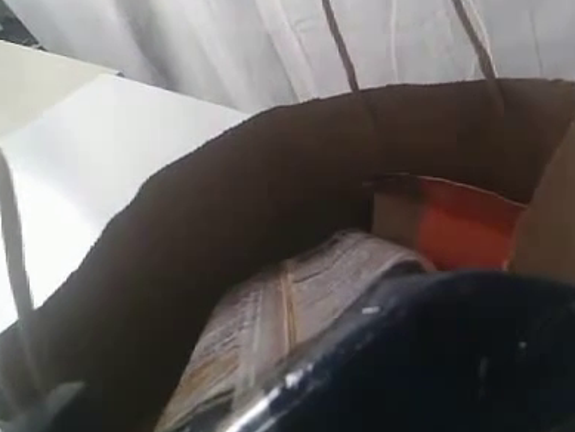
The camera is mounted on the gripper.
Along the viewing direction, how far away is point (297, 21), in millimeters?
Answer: Roughly 841 mm.
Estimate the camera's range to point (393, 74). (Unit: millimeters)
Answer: That's 788 mm.
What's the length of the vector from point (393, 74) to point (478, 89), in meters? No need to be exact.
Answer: Just about 0.48 m.
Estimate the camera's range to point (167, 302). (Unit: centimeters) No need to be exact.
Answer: Point (167, 302) sits about 37 cm away.
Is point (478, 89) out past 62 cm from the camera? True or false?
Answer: False.
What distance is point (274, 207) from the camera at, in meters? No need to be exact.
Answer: It's about 0.39 m away.
